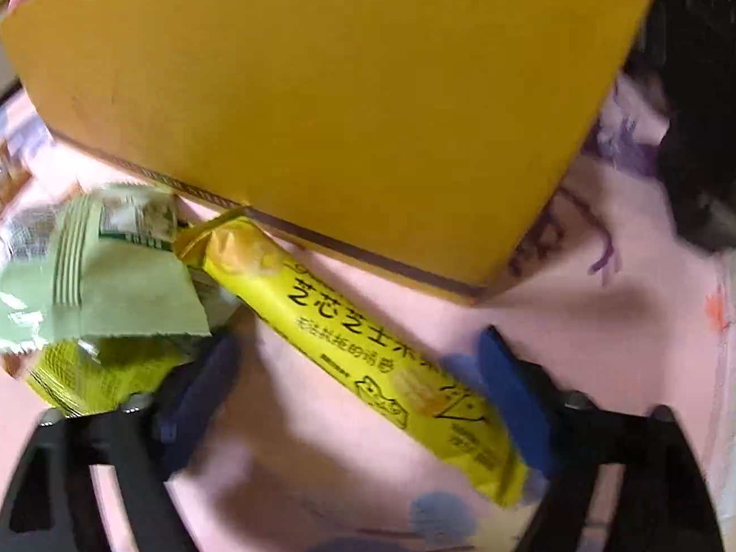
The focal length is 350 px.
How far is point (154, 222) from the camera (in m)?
0.112
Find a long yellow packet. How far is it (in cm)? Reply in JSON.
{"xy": [354, 348], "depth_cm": 9.1}
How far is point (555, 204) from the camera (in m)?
0.155
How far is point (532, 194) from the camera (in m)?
0.070
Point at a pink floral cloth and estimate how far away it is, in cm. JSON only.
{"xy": [304, 498], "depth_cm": 8.6}
